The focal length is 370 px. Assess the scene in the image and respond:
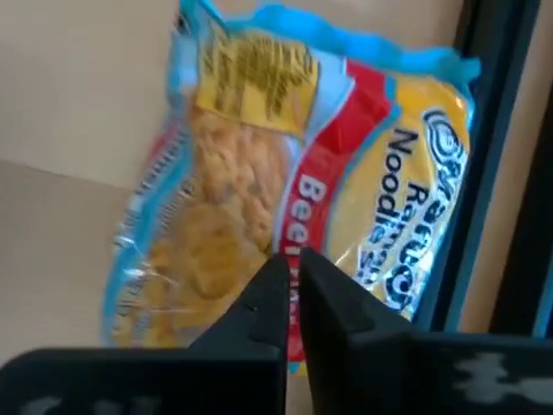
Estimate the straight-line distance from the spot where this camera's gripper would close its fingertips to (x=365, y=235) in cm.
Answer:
2.6

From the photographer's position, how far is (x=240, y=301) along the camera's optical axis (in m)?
0.073

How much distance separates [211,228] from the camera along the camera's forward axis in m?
0.110

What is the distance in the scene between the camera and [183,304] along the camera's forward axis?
4.39 inches

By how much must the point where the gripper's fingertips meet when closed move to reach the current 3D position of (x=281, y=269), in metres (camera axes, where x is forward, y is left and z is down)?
(-0.018, 0.003, -0.004)

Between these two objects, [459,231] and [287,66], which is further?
[459,231]

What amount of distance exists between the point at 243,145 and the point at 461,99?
0.077 metres

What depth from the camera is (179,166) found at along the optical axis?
0.365 feet

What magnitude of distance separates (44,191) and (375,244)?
11.0cm

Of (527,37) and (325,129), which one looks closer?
(325,129)

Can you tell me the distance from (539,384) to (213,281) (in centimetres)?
8.5

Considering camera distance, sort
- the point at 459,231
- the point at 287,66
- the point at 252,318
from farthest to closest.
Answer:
the point at 459,231 → the point at 287,66 → the point at 252,318

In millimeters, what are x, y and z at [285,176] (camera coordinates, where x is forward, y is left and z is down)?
(111, -2, -9)

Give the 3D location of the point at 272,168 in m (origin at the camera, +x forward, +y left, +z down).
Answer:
(0.110, 0.001, -0.011)

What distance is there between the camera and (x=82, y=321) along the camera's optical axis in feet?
0.416

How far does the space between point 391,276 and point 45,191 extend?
0.385ft

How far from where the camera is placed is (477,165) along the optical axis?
0.497ft

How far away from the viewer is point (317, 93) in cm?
11.2

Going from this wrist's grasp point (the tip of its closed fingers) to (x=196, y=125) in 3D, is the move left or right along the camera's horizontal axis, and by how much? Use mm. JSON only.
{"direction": "left", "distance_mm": 28}

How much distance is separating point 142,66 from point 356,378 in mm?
117

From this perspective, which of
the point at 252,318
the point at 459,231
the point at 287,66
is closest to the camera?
the point at 252,318

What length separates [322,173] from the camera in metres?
0.113

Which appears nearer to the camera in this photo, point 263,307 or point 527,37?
point 263,307

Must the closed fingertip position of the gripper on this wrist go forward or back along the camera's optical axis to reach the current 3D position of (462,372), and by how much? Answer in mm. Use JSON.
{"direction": "back", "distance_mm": 73}

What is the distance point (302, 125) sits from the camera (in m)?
0.112

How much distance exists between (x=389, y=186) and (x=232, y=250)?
0.052 meters

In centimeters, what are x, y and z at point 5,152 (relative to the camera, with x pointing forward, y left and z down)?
(11.8, 9.0, -1.8)
